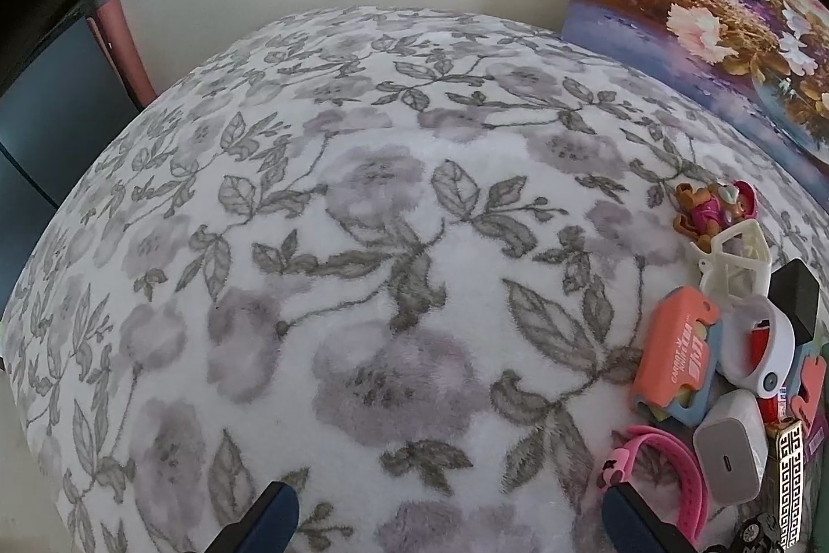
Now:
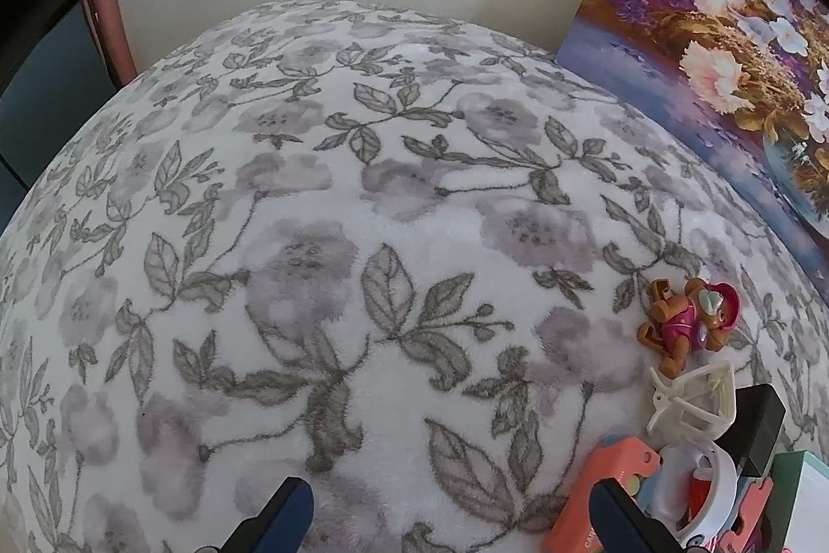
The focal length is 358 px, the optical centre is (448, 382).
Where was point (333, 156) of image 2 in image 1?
[390, 108]
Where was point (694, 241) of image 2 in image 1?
[707, 164]
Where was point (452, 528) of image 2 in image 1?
[540, 376]
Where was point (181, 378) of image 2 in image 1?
[261, 271]
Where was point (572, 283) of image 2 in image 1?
[609, 185]
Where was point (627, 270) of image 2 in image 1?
[654, 180]
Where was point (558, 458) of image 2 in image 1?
[627, 314]
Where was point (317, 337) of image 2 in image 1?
[396, 223]
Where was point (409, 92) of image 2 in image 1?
[444, 65]
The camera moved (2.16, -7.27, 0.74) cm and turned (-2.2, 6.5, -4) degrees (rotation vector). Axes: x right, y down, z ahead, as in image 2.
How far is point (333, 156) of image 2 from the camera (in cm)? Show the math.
Match in image 1: (390, 108)
Lens distortion: too large to triangulate
Depth ~ 18.7 cm
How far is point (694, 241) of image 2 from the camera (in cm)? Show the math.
Match in image 1: (707, 164)
Lens distortion: too large to triangulate
Depth ~ 21.8 cm
